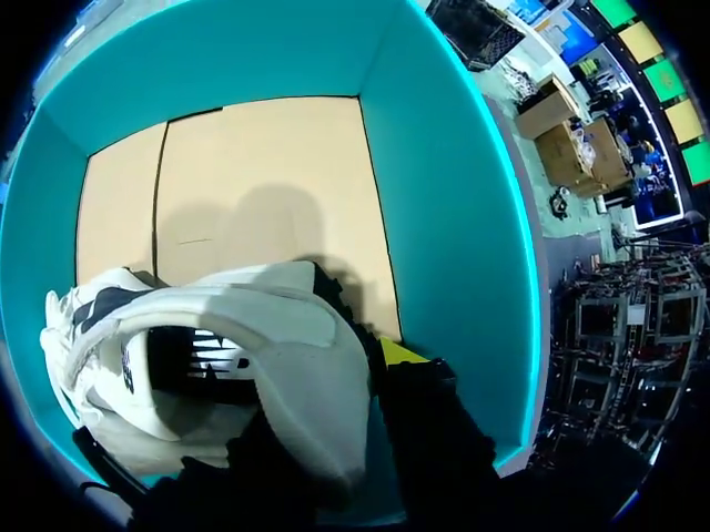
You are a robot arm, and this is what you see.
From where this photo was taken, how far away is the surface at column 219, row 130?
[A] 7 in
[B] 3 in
[A] 7 in
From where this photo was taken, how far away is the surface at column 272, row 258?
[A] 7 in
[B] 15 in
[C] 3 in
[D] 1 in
[A] 7 in
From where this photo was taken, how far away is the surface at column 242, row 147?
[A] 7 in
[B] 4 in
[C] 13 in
[A] 7 in
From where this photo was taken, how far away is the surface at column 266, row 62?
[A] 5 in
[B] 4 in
[A] 5 in
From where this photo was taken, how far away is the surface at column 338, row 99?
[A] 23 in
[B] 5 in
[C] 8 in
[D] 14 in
[C] 8 in
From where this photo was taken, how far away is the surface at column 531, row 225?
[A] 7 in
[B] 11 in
[B] 11 in
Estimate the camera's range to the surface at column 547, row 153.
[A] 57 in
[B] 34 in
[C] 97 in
[A] 57 in
